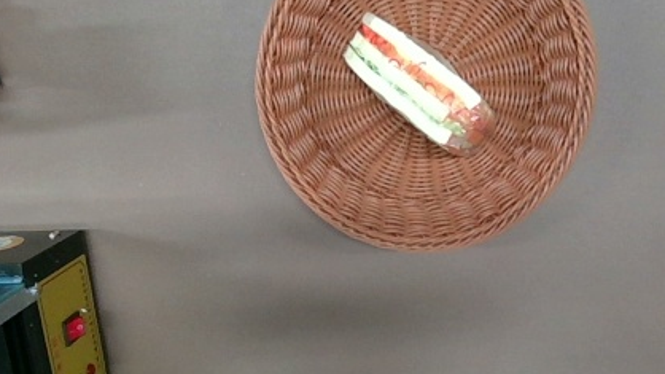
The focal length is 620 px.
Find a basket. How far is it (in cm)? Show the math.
Position in the image: (325, 171)
Endpoints: (256, 74), (595, 74)
Span in pixels = 595 − 256 = 339 px
True span ≈ 29.1 cm
Distance = focal length × true span ÷ span in pixels = 620 × 29.1 ÷ 339 = 53.2 cm
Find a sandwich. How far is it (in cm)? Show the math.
Position in the image: (416, 80)
Endpoints: (396, 109), (438, 59)
Span in pixels = √((438 − 396)² + (109 − 59)²) = 65 px
True span ≈ 5.0 cm
Distance = focal length × true span ÷ span in pixels = 620 × 5.0 ÷ 65 = 47.7 cm
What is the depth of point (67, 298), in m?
0.592
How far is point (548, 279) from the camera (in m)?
0.643
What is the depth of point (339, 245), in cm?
63.6
